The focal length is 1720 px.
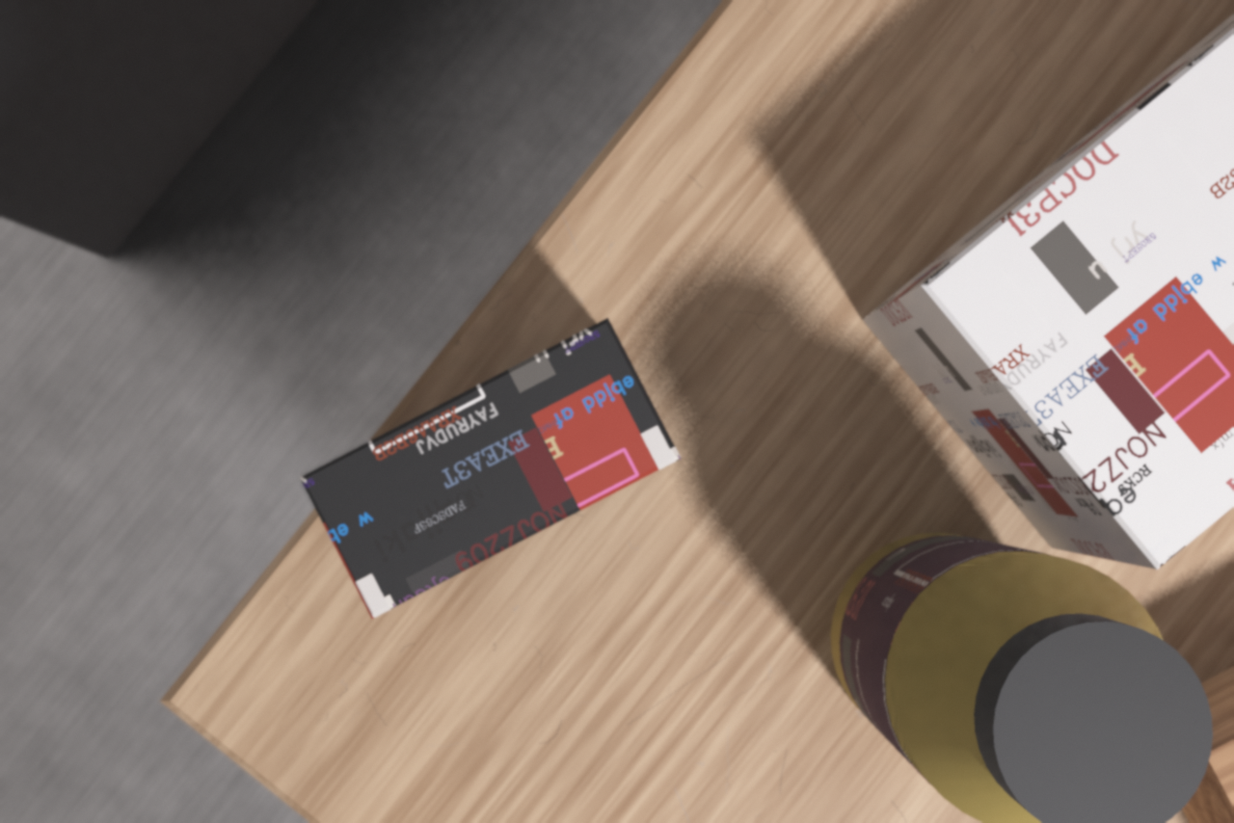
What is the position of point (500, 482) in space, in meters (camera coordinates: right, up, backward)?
(-0.020, -0.012, -0.303)

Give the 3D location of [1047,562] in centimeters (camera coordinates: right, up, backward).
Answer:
(6.8, -2.4, -27.2)

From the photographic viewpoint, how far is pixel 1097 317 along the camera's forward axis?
29.0 centimetres

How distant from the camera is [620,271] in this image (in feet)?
1.189

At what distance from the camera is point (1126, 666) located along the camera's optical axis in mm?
236

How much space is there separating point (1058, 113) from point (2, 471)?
37.51 inches

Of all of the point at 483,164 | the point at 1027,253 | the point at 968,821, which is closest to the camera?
the point at 1027,253

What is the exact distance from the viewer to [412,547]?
0.302 meters

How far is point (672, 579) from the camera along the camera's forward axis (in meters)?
0.360

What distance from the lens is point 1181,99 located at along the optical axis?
29.1 centimetres

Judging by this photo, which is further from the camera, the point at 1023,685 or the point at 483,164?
the point at 483,164

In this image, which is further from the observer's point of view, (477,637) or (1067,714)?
(477,637)

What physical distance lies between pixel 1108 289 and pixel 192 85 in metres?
0.882

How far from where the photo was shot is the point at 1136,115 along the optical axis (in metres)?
0.290

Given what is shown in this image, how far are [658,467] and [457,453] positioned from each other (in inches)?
1.40

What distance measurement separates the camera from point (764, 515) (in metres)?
0.361

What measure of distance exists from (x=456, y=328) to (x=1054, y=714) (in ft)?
3.116
